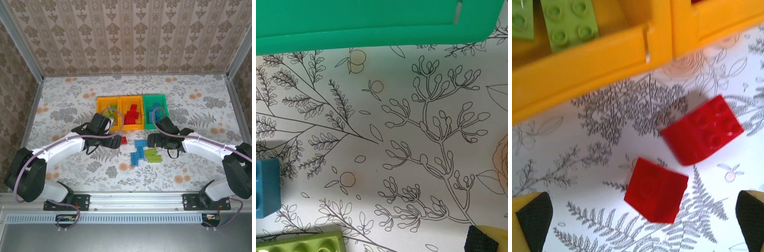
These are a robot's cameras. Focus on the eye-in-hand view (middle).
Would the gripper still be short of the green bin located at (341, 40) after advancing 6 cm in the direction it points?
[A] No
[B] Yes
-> A
